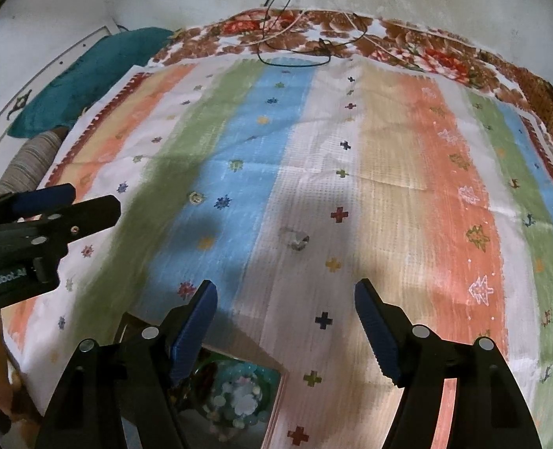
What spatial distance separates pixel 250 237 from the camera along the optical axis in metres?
0.265

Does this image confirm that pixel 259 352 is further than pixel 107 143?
No

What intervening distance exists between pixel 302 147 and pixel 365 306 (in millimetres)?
268

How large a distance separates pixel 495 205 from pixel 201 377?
0.435 metres

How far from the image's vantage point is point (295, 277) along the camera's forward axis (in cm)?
23.4

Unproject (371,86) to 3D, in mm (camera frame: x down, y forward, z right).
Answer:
(-284, 409, 191)

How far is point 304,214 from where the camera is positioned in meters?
0.271

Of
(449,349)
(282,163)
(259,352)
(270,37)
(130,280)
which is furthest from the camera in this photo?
(270,37)

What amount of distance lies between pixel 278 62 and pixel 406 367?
0.630 metres

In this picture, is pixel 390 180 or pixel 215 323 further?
pixel 390 180

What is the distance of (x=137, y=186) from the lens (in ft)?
1.077

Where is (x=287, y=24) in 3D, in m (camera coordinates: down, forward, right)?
(-0.674, 0.610, 0.024)

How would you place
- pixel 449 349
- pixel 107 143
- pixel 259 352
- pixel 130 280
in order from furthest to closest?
pixel 107 143, pixel 130 280, pixel 259 352, pixel 449 349

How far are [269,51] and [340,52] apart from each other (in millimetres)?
196

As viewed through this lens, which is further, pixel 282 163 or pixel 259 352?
pixel 282 163

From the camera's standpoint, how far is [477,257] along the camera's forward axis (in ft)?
0.711

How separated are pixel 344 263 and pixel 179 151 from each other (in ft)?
0.989

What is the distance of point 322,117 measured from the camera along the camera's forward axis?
0.363 meters

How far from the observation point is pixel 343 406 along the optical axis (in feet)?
0.531

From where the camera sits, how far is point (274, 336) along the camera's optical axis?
0.207 metres

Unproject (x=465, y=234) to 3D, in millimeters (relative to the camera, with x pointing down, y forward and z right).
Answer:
(13, 233, 233)

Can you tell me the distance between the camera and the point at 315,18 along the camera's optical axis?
589mm

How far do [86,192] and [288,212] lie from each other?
37.2cm
